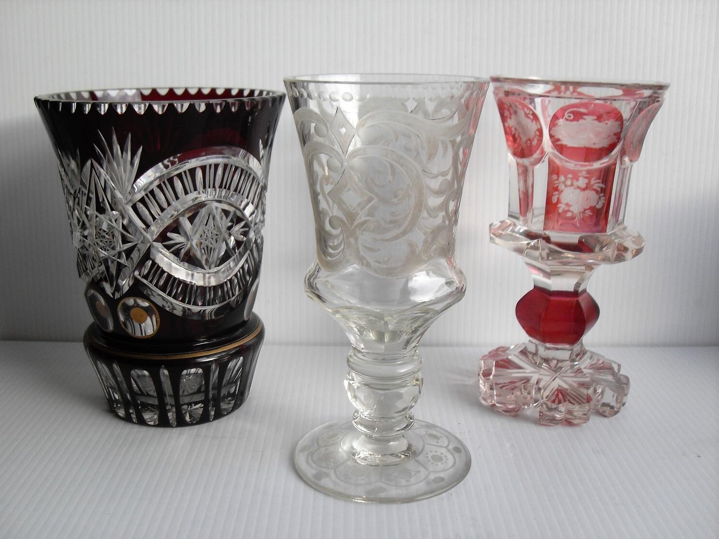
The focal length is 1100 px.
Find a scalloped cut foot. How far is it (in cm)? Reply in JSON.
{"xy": [552, 384], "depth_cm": 48.7}
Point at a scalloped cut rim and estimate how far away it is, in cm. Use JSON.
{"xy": [127, 97], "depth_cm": 50.8}
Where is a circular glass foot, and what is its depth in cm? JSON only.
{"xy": [387, 478], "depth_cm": 43.1}
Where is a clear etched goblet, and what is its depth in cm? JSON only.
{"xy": [385, 267], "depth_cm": 41.6}
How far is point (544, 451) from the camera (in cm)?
45.4
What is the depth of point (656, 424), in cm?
47.8
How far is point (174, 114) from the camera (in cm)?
43.6
